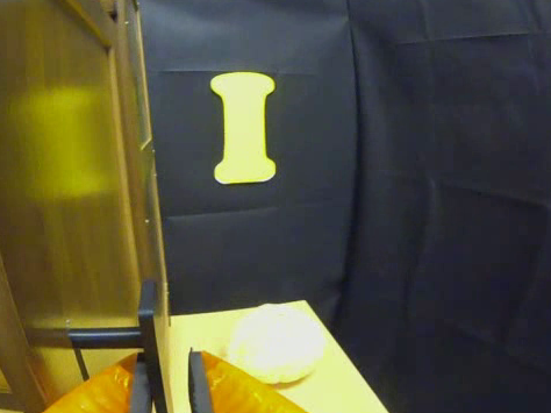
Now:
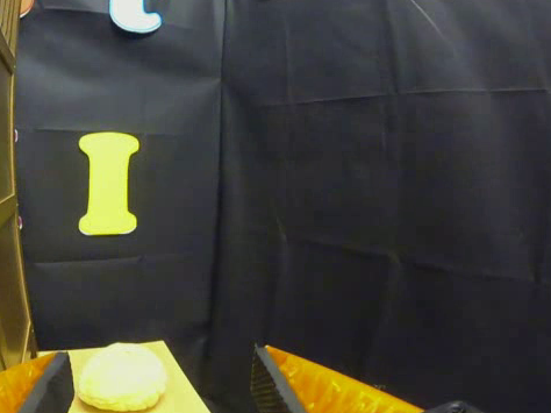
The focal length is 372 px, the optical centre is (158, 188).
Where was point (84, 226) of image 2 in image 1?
[220, 174]
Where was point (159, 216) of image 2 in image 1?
[298, 163]
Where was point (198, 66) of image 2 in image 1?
[325, 5]
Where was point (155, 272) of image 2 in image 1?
[294, 224]
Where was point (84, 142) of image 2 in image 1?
[216, 83]
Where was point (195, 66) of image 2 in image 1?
[322, 4]
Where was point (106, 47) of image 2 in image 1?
out of view
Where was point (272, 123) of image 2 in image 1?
[412, 62]
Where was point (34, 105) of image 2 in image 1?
[159, 46]
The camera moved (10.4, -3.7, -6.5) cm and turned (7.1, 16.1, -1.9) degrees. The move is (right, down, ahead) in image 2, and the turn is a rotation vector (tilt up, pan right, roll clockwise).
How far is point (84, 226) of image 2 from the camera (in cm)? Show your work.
In image 1: (220, 174)
Lens distortion: too large to triangulate
Depth by eye: about 106.0 cm
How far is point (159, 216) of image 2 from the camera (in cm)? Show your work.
In image 1: (298, 163)
Lens distortion: too large to triangulate
Depth by eye: about 114.5 cm
